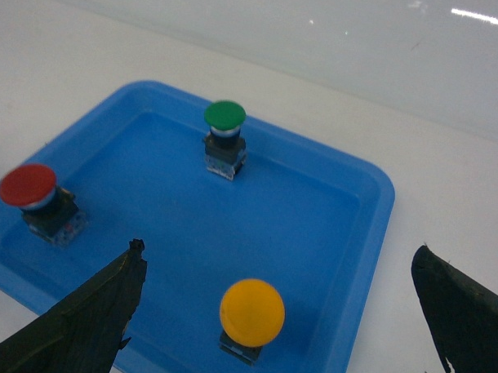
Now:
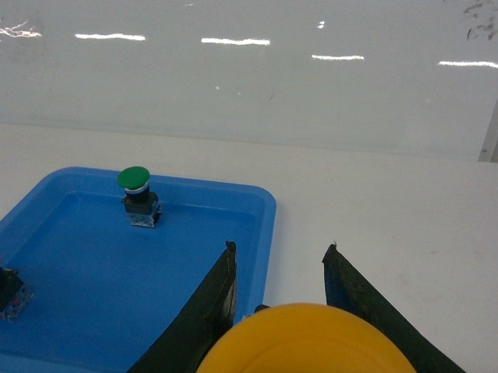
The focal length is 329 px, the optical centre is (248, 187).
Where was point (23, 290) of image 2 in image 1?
[77, 217]
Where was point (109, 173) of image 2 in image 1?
[193, 98]
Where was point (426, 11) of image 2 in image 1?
out of view
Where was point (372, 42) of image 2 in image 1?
out of view
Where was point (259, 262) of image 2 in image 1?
[360, 270]
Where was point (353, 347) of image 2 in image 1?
on the gripper
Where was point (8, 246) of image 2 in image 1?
[72, 159]
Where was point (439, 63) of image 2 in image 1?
out of view
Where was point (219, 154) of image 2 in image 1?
[324, 105]
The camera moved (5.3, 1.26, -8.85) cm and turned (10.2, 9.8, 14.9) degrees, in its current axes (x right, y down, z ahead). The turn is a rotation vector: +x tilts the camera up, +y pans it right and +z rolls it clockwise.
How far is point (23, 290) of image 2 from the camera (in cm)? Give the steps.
In image 1: (77, 217)
Lens distortion: small
With the camera's turn undone = (77, 217) rotated by (-10.2, -9.8, -14.9) degrees = (12, 343)
Parallax in y = 343 - 290 = 53 px
Pixels from centre = 343 - 187 = 156 px
Depth = (focal length * move down - pixels from centre * move ahead) / parallax = (329 * 1.26 - 156 * (-8.85)) / 53 = (414.54 - (-1380.6)) / 53 = 1795.14 / 53 = 33.9 cm
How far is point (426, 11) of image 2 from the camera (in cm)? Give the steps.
In image 1: out of view, so can't triangulate
Estimated depth ≈ 47.4 cm
